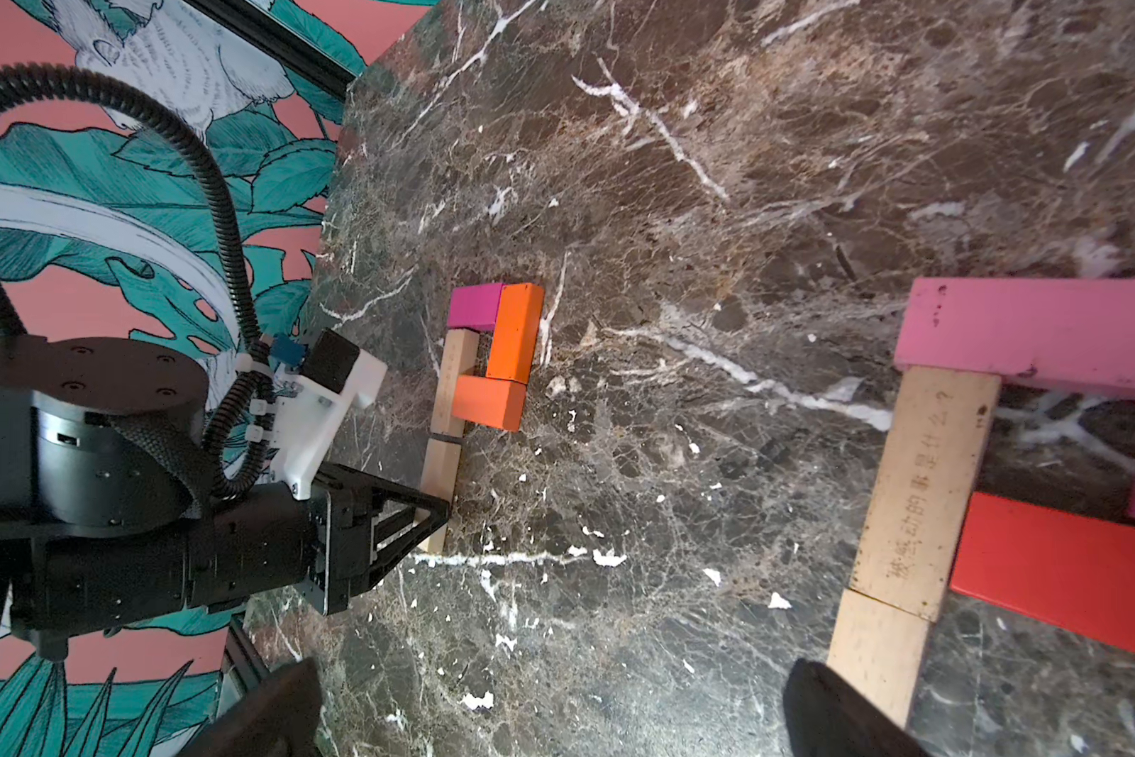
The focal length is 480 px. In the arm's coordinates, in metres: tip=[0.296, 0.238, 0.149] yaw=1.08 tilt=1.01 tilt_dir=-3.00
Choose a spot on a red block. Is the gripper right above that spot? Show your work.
Red block: pixel (1099, 576)
Where the gripper would land: (786, 626)
Gap right in the image ≈ 0.087 m
Gap up in the image ≈ 0.019 m
Image right, in the arm's axes = (cos(yaw), sin(yaw)) = (cos(1.08), sin(1.08)) = (0.471, 0.882)
Image up, in the arm's axes = (-sin(yaw), cos(yaw)) = (-0.882, 0.471)
Move = gap right × image right + gap up × image up = 0.087 × (0.471, 0.882) + 0.019 × (-0.882, 0.471) = (0.024, 0.086) m
New position = tip + move = (0.296, 0.238) + (0.024, 0.086) = (0.320, 0.324) m
Length of the move = √(0.024² + 0.086²) = 0.089 m
Lined up (within 0.02 m)? 0.089 ≥ 0.02, so no
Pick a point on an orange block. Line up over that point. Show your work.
Orange block: pixel (522, 299)
Where the gripper would land: (786, 626)
Gap right in the image ≈ -0.133 m
Gap up in the image ≈ 0.177 m
Image right, in the arm's axes = (cos(yaw), sin(yaw)) = (cos(1.08), sin(1.08)) = (0.471, 0.882)
Image up, in the arm's axes = (-sin(yaw), cos(yaw)) = (-0.882, 0.471)
Move = gap right × image right + gap up × image up = -0.133 × (0.471, 0.882) + 0.177 × (-0.882, 0.471) = (-0.219, -0.034) m
New position = tip + move = (0.296, 0.238) + (-0.219, -0.034) = (0.077, 0.204) m
Length of the move = √((-0.219)² + (-0.034)²) = 0.222 m
Lined up before the move (within 0.02 m)? 0.222 ≥ 0.02, so no
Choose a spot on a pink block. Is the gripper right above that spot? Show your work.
Pink block: pixel (1057, 334)
Where the gripper would land: (786, 626)
Gap right in the image ≈ 0.093 m
Gap up in the image ≈ 0.083 m
Image right, in the arm's axes = (cos(yaw), sin(yaw)) = (cos(1.08), sin(1.08)) = (0.471, 0.882)
Image up, in the arm's axes = (-sin(yaw), cos(yaw)) = (-0.882, 0.471)
Move = gap right × image right + gap up × image up = 0.093 × (0.471, 0.882) + 0.083 × (-0.882, 0.471) = (-0.029, 0.121) m
New position = tip + move = (0.296, 0.238) + (-0.029, 0.121) = (0.267, 0.359) m
Length of the move = √((-0.029)² + 0.121²) = 0.124 m
Lined up (within 0.02 m)? 0.124 ≥ 0.02, so no
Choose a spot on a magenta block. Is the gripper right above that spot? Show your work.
Magenta block: pixel (475, 301)
Where the gripper would land: (786, 626)
Gap right in the image ≈ -0.181 m
Gap up in the image ≈ 0.192 m
Image right, in the arm's axes = (cos(yaw), sin(yaw)) = (cos(1.08), sin(1.08)) = (0.471, 0.882)
Image up, in the arm's axes = (-sin(yaw), cos(yaw)) = (-0.882, 0.471)
Move = gap right × image right + gap up × image up = -0.181 × (0.471, 0.882) + 0.192 × (-0.882, 0.471) = (-0.255, -0.069) m
New position = tip + move = (0.296, 0.238) + (-0.255, -0.069) = (0.041, 0.169) m
Length of the move = √((-0.255)² + (-0.069)²) = 0.264 m
Lined up (within 0.02 m)? 0.264 ≥ 0.02, so no
